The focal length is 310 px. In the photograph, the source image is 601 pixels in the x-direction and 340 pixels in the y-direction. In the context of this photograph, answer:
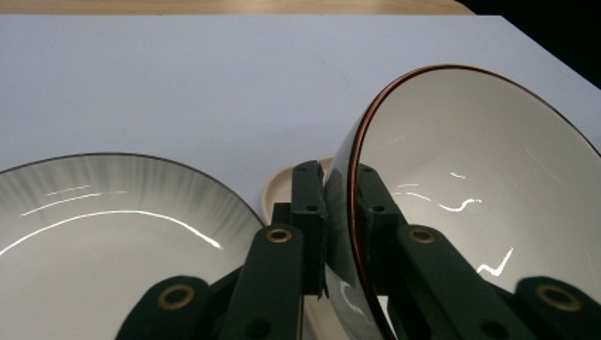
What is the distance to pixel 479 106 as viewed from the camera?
0.104m

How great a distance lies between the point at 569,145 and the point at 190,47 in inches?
11.85

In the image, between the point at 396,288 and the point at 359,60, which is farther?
the point at 359,60

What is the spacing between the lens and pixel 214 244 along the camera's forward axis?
178mm

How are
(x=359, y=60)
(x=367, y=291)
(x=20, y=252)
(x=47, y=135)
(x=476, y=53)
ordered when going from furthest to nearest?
(x=476, y=53) → (x=359, y=60) → (x=47, y=135) → (x=20, y=252) → (x=367, y=291)

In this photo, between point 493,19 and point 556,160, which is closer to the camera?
point 556,160

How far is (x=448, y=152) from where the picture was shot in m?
0.131

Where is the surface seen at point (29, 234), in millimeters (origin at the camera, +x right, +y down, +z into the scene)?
(-143, 34, 160)

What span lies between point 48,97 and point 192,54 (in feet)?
0.395

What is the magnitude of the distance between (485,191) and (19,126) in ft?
0.923

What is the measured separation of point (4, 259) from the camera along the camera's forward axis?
0.153 m

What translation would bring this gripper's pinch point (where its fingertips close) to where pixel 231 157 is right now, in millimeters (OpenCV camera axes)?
(-61, -17, 117)

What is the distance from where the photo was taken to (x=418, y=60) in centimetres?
39.1

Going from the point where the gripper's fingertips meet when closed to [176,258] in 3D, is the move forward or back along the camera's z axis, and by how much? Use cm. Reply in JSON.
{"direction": "forward", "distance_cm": 5.8}

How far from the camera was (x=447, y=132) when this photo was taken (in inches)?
4.83

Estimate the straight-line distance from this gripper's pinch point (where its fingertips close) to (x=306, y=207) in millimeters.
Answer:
34

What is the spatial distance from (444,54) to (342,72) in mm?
181

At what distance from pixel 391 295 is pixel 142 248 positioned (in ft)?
0.488

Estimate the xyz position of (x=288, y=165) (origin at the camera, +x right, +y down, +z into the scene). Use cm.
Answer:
(-0.9, -0.4, 22.3)

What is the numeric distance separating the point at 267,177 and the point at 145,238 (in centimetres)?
9.0

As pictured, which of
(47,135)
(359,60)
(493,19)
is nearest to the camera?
(47,135)

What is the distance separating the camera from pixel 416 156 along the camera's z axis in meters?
0.134

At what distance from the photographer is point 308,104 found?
0.949ft

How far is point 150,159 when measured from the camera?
0.178 meters

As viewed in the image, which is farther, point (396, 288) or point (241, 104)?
point (241, 104)

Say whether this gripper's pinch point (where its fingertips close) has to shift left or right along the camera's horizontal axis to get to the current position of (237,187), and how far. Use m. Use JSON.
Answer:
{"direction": "left", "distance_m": 0.054}

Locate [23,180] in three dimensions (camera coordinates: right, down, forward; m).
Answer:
(-0.142, 0.005, 0.157)
